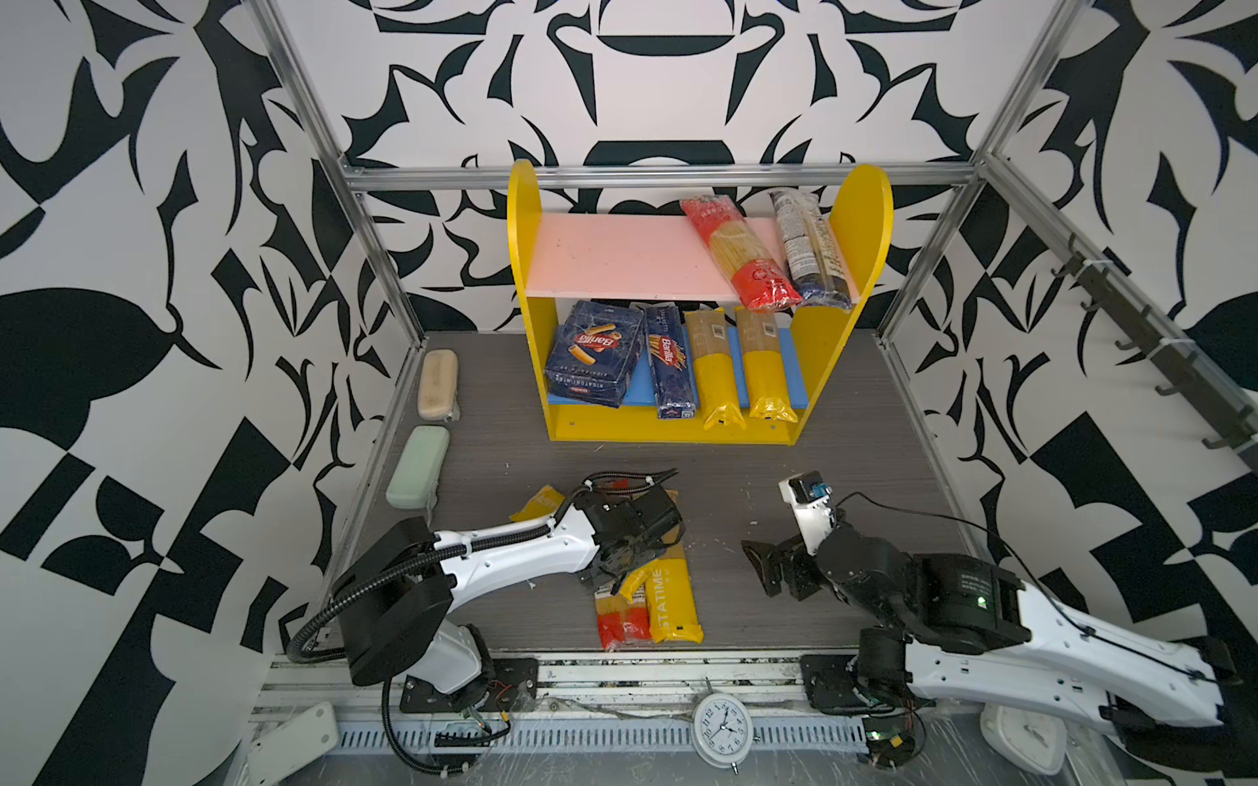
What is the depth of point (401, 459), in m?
0.969
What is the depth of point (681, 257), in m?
0.769
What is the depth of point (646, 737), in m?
0.712
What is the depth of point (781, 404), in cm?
88.0
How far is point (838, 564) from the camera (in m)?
0.483
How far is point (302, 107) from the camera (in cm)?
83.8
